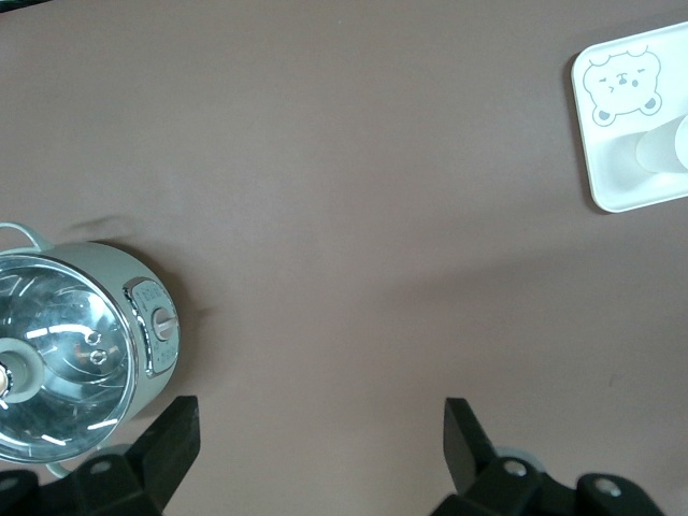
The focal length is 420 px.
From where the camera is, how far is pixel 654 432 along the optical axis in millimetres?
606

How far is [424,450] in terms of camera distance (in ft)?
2.005

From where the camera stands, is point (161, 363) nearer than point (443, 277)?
Yes

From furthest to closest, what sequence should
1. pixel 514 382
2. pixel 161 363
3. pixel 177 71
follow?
1. pixel 514 382
2. pixel 177 71
3. pixel 161 363

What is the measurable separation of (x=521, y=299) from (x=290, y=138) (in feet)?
1.284

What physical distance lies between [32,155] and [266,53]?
0.349 m

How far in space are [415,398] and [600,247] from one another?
336 mm

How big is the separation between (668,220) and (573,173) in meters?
0.150

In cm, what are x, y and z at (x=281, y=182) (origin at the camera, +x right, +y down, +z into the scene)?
(-9.1, -11.0, 56.9)

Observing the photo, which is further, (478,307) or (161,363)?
(478,307)

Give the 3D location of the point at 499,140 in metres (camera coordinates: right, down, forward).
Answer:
(0.206, -0.166, 0.562)

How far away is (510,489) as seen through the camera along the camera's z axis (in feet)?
0.314

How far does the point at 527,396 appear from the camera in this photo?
601 millimetres

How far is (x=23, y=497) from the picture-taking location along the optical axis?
0.096m

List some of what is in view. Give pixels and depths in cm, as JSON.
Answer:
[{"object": "tray", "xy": [602, 182], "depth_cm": 56.4}, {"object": "cup", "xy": [667, 151], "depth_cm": 49.9}]

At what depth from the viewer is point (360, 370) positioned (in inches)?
23.55

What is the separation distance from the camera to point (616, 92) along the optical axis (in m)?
0.552

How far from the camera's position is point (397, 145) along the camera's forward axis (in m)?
0.563
